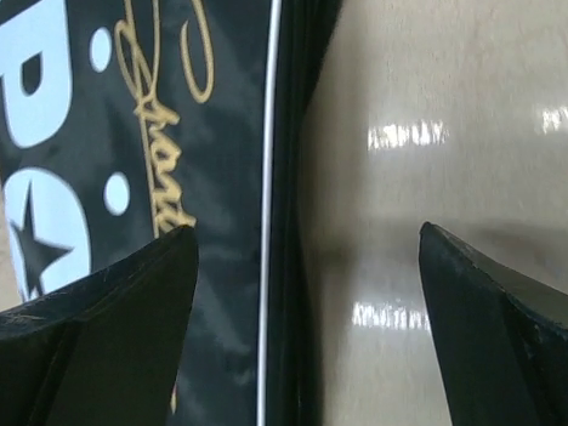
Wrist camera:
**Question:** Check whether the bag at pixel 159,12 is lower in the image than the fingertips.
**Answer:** no

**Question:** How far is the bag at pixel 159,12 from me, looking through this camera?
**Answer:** 19.8 cm

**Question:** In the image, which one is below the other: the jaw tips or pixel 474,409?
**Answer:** pixel 474,409

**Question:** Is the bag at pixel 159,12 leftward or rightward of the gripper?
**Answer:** left

